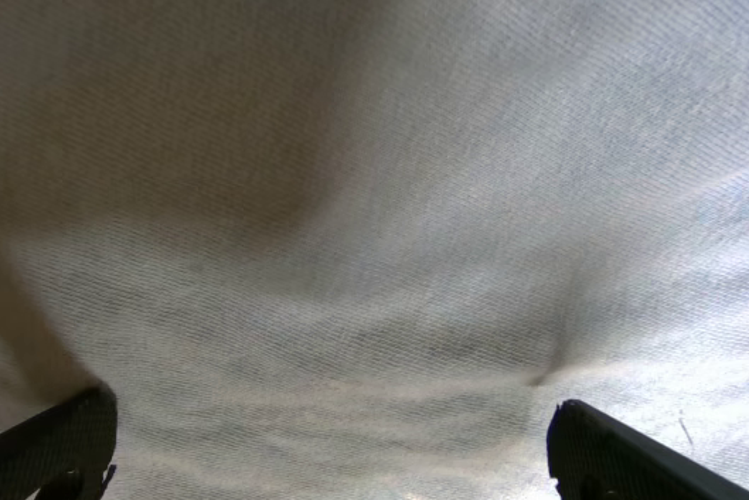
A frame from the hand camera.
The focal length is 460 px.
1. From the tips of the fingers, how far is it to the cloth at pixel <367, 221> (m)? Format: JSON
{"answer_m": 0.04}
